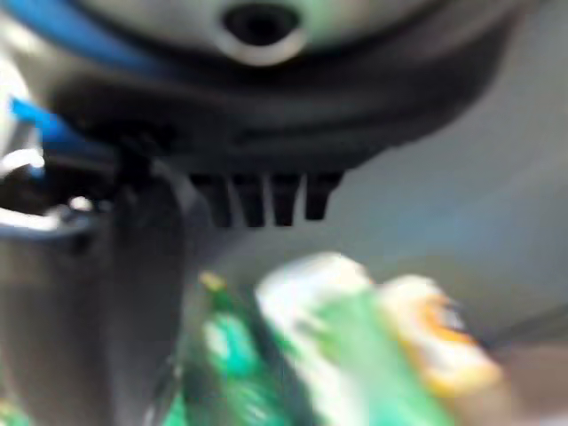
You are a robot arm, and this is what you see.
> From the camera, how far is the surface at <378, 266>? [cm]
10.4
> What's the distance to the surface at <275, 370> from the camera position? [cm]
7.9
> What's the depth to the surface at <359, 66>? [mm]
46
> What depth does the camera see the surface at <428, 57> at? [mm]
47
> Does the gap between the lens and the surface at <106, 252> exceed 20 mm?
Yes
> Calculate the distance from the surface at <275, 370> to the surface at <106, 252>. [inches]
2.3
